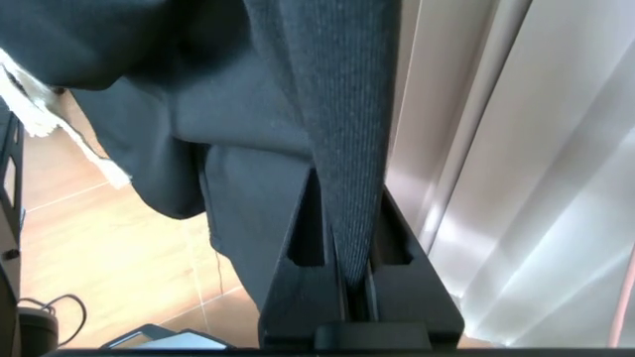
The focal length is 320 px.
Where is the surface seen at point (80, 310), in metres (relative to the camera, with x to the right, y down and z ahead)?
(-0.809, 0.462, 1.091)

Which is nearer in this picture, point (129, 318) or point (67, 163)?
point (129, 318)

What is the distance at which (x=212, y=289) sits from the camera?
3.709 ft

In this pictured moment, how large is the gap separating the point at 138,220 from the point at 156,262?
0.240m

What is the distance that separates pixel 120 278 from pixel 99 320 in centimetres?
15.4

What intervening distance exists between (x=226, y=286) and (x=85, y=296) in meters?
0.512

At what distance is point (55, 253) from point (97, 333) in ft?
1.416

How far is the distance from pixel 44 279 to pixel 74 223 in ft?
0.823

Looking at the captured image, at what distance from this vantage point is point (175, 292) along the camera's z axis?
1.129m

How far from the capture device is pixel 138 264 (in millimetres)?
1211

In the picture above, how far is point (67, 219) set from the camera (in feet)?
4.463

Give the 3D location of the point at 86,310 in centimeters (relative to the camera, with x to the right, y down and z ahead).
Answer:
(-79.4, 46.5, 109.8)

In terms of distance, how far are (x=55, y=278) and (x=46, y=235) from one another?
236 mm

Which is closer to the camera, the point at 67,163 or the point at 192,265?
the point at 192,265

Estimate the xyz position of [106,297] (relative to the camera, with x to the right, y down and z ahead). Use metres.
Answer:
(-0.741, 0.430, 1.126)

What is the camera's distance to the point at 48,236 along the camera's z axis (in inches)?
51.28

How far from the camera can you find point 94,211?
4.555ft

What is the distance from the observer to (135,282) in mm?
1163

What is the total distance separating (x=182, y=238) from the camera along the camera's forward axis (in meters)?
1.276

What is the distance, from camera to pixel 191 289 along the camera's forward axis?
44.64 inches
